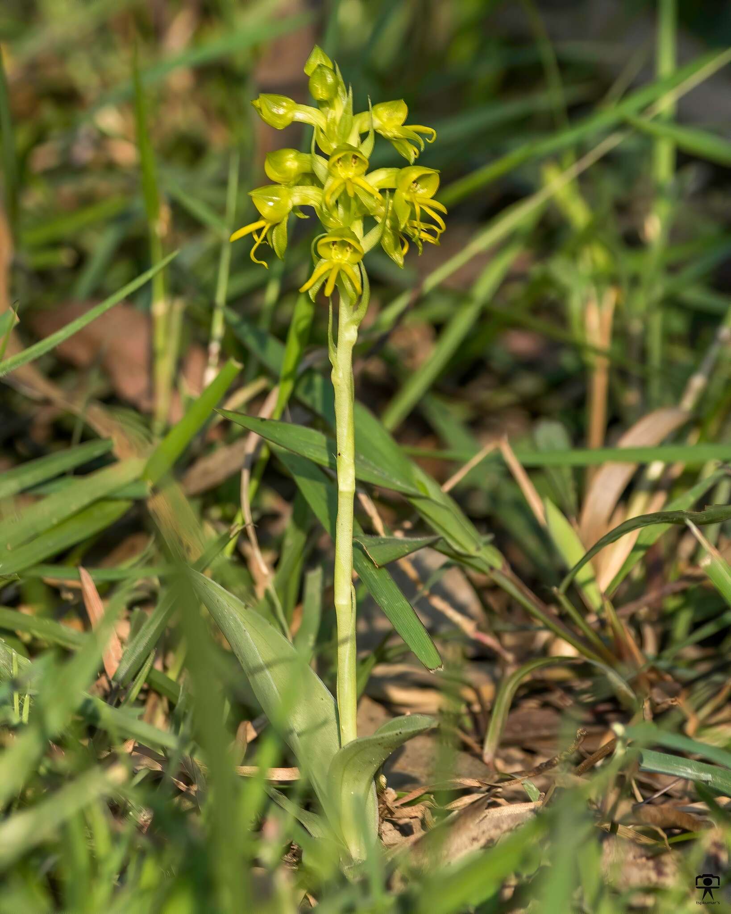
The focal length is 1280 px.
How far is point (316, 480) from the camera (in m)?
0.302
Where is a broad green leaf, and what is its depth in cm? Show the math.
Location: (376, 452)
Edge pixels: (226, 313), (501, 566)
Size in the image = sqrt((501 - 226)^2 + (566 - 313)^2) = 374 px
Real size ≈ 9.1 cm
Depth = focal length * real size / size in the image = 1280 * 9.1 / 374 = 31.1 cm
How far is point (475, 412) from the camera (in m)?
0.426
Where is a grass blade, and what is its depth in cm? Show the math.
Location: (362, 560)
Edge pixels: (280, 449), (437, 668)
Size in the image = sqrt((437 - 280)^2 + (668 - 449)^2) = 269 px
Real size ≈ 5.6 cm
Depth = focal length * real size / size in the image = 1280 * 5.6 / 269 = 26.6 cm
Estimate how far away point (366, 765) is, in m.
0.238
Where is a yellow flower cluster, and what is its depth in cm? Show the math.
Location: (344, 183)
Edge pixels: (315, 46), (361, 292)
Size in the image = sqrt((361 - 315)^2 + (292 - 46)^2) = 250 px
Real size ≈ 4.8 cm
Depth = focal length * real size / size in the image = 1280 * 4.8 / 250 = 24.6 cm
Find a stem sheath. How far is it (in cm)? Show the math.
Location: (346, 522)
Edge pixels: (342, 302), (342, 745)
Size in the image = 745 - 302 = 443 px
Real size ≈ 8.5 cm
Depth = focal length * real size / size in the image = 1280 * 8.5 / 443 = 24.6 cm
